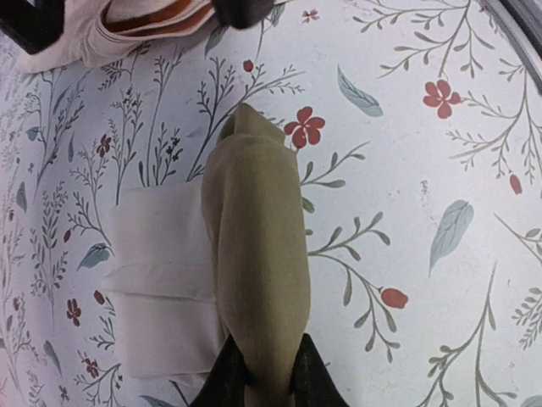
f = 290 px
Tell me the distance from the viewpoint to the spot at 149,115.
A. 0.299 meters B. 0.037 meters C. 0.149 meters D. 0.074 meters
C. 0.149 meters
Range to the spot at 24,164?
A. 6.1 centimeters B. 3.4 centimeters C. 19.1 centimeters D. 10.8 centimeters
C. 19.1 centimeters
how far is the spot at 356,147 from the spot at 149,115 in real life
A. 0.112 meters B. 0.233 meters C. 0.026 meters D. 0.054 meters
A. 0.112 meters
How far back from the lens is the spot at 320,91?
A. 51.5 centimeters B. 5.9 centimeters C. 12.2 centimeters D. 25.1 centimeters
C. 12.2 centimeters
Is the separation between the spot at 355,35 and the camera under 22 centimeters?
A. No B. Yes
B. Yes
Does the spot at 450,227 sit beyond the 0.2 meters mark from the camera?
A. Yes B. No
B. No
